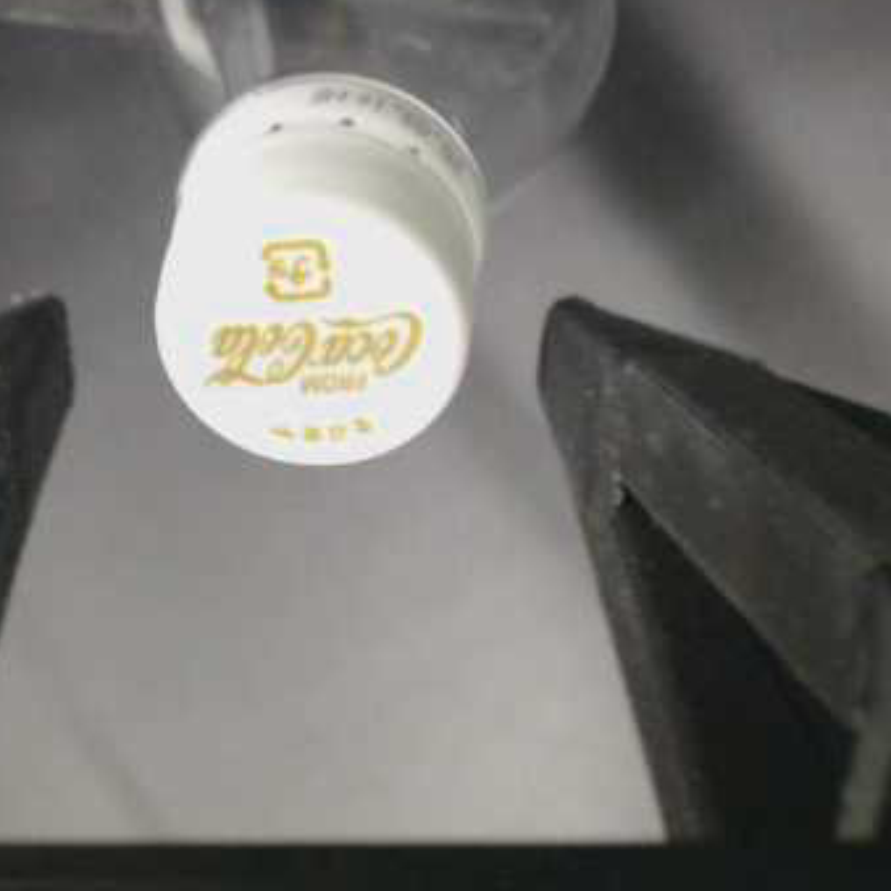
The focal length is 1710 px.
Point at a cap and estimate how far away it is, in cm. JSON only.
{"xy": [321, 306], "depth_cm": 16.4}
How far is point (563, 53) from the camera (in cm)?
22.9
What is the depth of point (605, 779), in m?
0.461
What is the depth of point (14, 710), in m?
0.479
